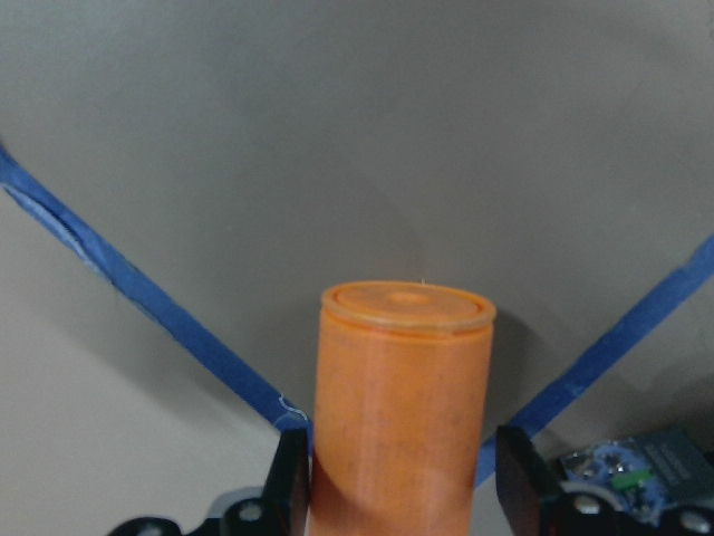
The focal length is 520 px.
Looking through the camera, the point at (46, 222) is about 0.16m away.
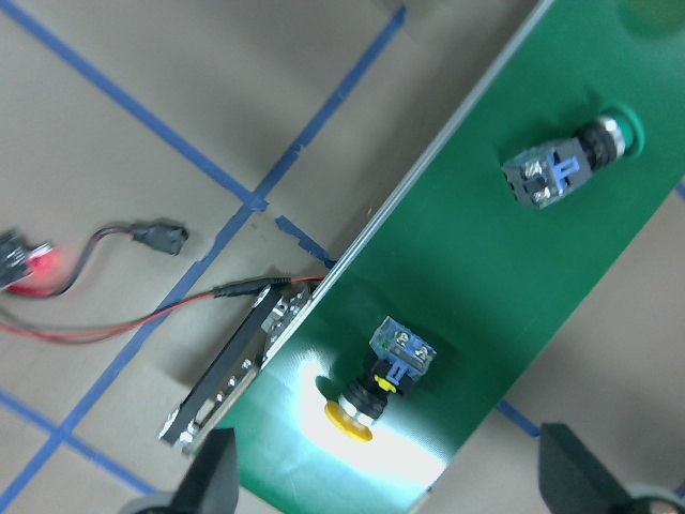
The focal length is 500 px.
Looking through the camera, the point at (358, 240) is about 0.34m away.
